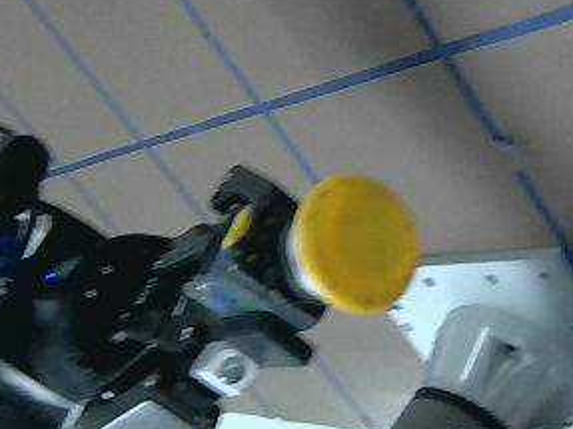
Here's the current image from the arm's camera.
[request] distance from camera to the cap near (358, 244) (centimeters)?
[reply] 34.4
[request] how wide would u say the cap near (358, 244) is
(in centimeters)
[reply] 4.8
